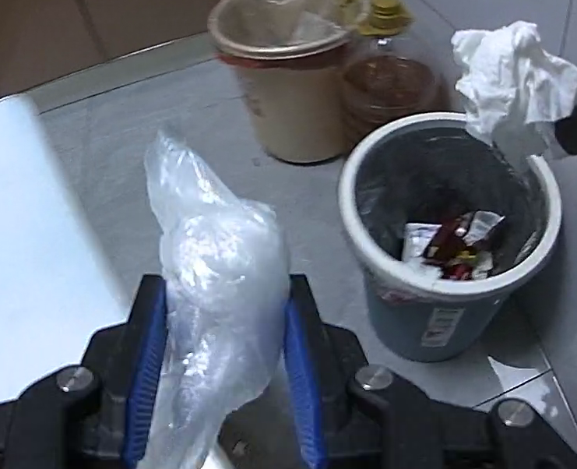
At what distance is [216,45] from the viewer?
718 millimetres

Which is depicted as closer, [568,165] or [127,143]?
[568,165]

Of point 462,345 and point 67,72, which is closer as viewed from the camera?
point 462,345

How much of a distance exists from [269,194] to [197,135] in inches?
9.71

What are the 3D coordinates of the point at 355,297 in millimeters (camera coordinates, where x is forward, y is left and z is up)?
(735, -104, -99)

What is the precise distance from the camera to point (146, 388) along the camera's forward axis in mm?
87

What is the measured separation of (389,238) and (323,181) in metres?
0.28

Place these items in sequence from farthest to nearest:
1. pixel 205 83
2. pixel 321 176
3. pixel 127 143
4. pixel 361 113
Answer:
pixel 205 83 > pixel 127 143 > pixel 321 176 > pixel 361 113

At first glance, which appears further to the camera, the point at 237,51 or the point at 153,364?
the point at 237,51

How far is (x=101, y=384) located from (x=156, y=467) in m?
0.04

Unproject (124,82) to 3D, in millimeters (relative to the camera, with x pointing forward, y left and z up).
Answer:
(1144, 422, 389)

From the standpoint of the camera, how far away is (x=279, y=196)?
874 mm

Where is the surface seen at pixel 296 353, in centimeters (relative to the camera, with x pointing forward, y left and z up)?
(10.0, -0.2, -2.5)

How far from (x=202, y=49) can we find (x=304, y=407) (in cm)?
117.8

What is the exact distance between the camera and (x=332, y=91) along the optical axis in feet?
2.46

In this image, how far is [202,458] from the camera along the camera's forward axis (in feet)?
0.36

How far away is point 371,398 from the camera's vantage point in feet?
0.26

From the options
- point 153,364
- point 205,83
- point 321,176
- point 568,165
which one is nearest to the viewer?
point 153,364

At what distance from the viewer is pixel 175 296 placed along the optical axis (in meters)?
0.11

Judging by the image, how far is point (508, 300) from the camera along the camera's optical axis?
0.68 m

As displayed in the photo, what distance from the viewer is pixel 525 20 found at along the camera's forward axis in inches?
17.64

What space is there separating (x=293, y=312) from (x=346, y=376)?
0.02m

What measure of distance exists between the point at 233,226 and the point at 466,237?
0.54 m
